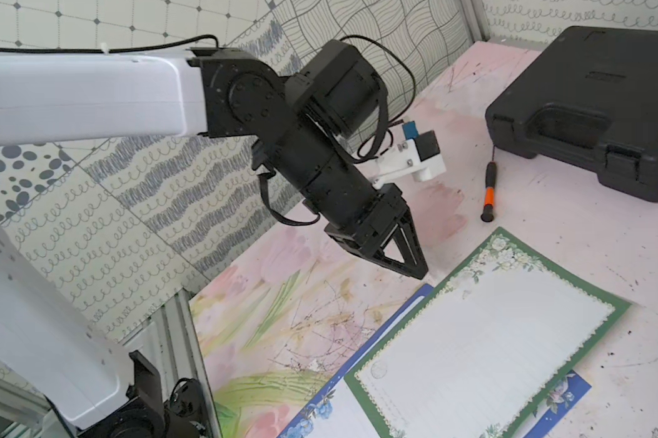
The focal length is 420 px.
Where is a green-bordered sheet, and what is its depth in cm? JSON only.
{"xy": [460, 371], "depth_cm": 42.0}
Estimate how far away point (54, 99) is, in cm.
27.4
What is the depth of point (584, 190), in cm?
48.7
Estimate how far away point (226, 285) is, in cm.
70.0
